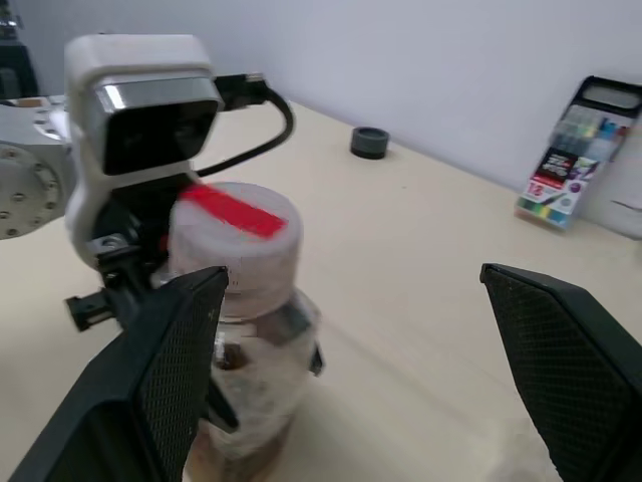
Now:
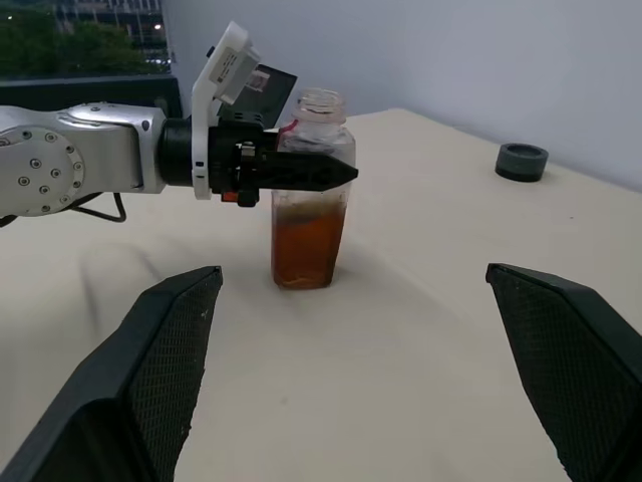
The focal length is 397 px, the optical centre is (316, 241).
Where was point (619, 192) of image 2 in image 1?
[441, 167]
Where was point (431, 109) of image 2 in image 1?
[299, 95]
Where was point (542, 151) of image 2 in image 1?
[384, 133]
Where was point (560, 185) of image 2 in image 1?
[400, 162]
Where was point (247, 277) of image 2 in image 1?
hidden
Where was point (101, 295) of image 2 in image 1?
out of view
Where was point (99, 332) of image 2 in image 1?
out of view
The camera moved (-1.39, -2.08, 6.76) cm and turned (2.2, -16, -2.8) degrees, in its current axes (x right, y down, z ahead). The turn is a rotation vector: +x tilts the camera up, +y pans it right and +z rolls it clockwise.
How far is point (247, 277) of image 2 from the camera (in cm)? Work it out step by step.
Match in image 1: hidden, so can't triangulate
Depth ≈ 37.1 cm
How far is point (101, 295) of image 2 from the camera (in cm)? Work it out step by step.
Match in image 1: out of view, so can't triangulate
Depth ≈ 34.3 cm
